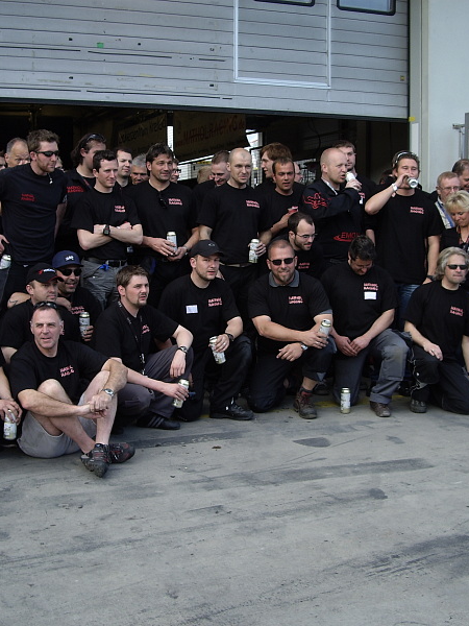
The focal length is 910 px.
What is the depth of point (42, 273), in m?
5.383
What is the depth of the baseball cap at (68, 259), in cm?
578.0
